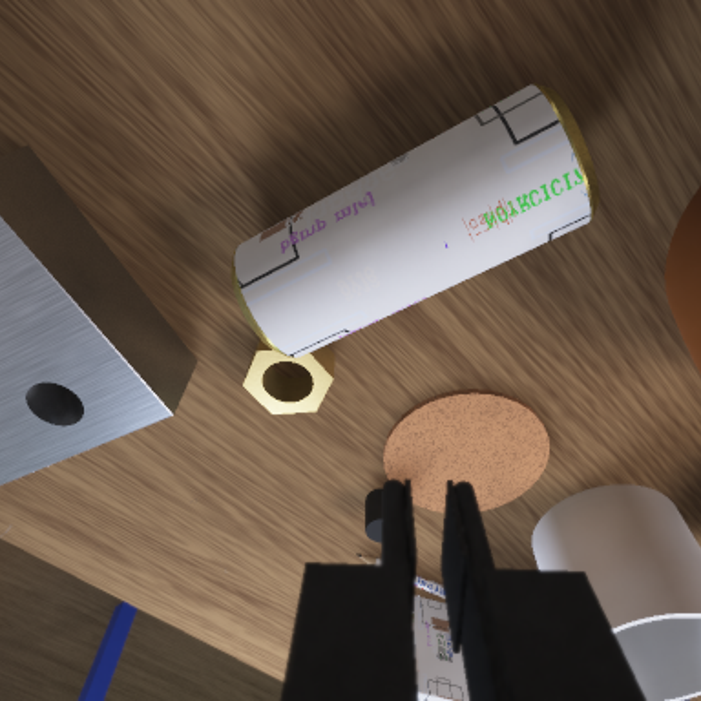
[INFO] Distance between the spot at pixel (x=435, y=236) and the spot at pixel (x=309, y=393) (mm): 113
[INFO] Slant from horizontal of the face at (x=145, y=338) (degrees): 90
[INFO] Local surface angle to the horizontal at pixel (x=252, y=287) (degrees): 38
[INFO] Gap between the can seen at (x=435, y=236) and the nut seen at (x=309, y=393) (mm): 5
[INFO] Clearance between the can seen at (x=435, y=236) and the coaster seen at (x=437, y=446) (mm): 76
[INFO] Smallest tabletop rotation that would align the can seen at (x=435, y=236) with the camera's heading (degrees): 59
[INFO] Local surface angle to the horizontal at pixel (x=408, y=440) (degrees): 0
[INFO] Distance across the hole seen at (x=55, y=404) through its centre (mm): 25
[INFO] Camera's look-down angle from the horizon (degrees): 57
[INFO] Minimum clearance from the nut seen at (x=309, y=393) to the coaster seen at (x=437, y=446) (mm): 48
